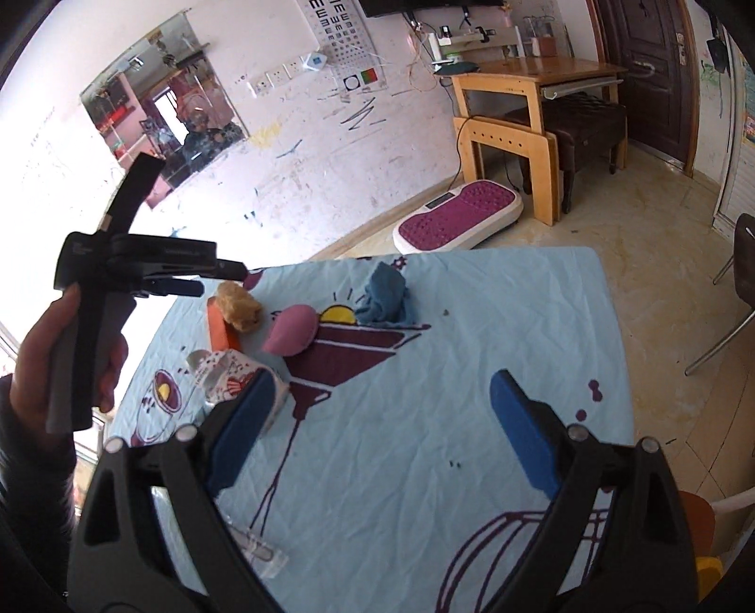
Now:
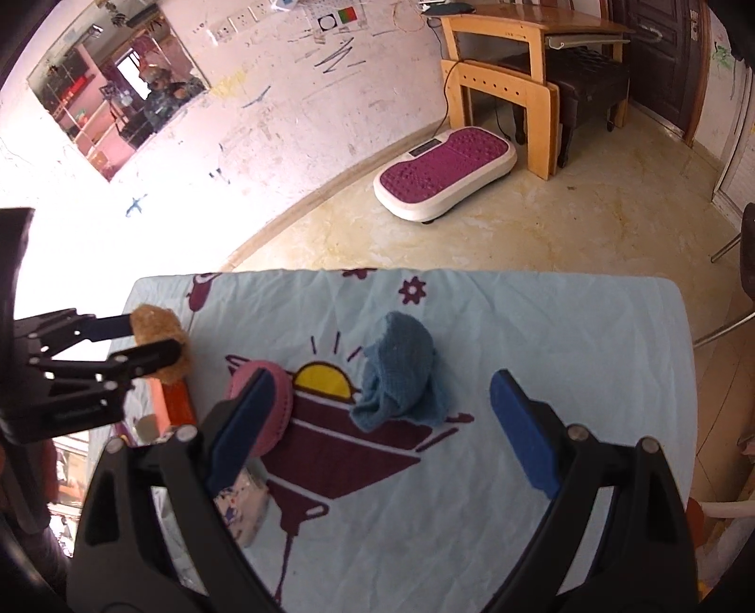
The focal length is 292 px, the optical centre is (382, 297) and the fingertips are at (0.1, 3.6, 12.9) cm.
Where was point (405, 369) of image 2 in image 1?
[386, 289]
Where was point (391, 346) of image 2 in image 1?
[378, 276]
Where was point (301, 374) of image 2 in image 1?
[324, 313]
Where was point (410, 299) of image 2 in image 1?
[396, 268]
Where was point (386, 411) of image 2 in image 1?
[374, 312]
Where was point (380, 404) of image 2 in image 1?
[370, 307]
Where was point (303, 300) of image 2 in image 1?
[329, 274]
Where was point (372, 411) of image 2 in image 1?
[365, 311]
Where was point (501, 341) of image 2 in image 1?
[450, 285]
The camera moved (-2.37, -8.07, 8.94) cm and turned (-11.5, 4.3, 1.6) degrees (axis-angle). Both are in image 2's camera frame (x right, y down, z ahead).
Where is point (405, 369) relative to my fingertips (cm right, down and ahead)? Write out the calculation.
In image 1: (386, 289)
Lens distortion: small
Without the rotation = (386, 289) rotated by (11.5, -4.3, -1.6) degrees = (363, 229)
Parallax in y = 229 − 369 = -140 px
Pixels from centre = 229 − 297 = -68 px
Depth = (focal length × move down − pixels from centre × move ahead) ÷ parallax = (292 × (-8.07) − (-68) × 8.94) ÷ (-140) = (-2356.44 − (-607.92)) ÷ (-140) = -1748.52 ÷ (-140) = 12.5 cm
Right of the camera = (x − centre x) × depth ÷ focal length = (405 − 382) × 12.5 ÷ 292 = 1.0 cm
Down from the camera = (y − centre y) × depth ÷ focal length = (369 − 297) × 12.5 ÷ 292 = 3.1 cm
Offset = (right, down, depth) − fingertips = (1.0, 3.1, 12.5) − (0.1, 3.6, 12.9) = (0.9, -0.5, -0.4) cm
Between the fingers? yes
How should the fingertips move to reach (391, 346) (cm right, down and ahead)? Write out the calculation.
In image 1: (378, 276)
Lens distortion: small
Without the rotation = (378, 276) rotated by (11.5, -4.3, -1.6) degrees = (354, 216)
Parallax in y = 216 − 346 = -130 px
Pixels from centre = 216 − 297 = -81 px
Depth = (focal length × move down − pixels from centre × move ahead) ÷ parallax = (292 × (-8.07) − (-81) × 8.94) ÷ (-130) = (-2356.44 − (-724.14)) ÷ (-130) = -1632.3 ÷ (-130) = 12.6 cm
Right of the camera = (x − centre x) × depth ÷ focal length = (391 − 382) × 12.6 ÷ 292 = 0.4 cm
Down from the camera = (y − centre y) × depth ÷ focal length = (346 − 297) × 12.6 ÷ 292 = 2.1 cm
Offset = (right, down, depth) − fingertips = (0.4, 2.1, 12.6) − (0.1, 3.6, 12.9) = (0.3, -1.5, -0.3) cm
Between the fingers? maybe
